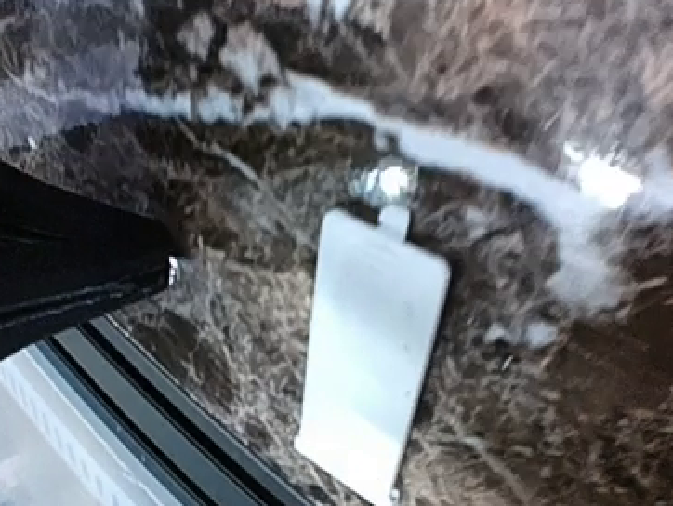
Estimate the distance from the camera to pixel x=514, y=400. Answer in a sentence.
Looking through the camera, pixel x=514, y=400 is about 9.7cm away.
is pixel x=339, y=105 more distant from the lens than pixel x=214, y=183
no
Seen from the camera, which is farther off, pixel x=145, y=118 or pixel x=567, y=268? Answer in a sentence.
Of pixel x=145, y=118 and pixel x=567, y=268, the one farther from the camera is pixel x=145, y=118.
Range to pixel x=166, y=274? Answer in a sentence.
The distance between the lens and pixel x=166, y=274 is 13.6cm.
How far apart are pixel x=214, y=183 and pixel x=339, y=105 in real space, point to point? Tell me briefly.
Straight-line distance, pixel x=214, y=183 to pixel x=339, y=105: 3.8cm.
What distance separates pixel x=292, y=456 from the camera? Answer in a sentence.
Relative to the camera, pixel x=292, y=456 sits at a depth of 14.4cm.
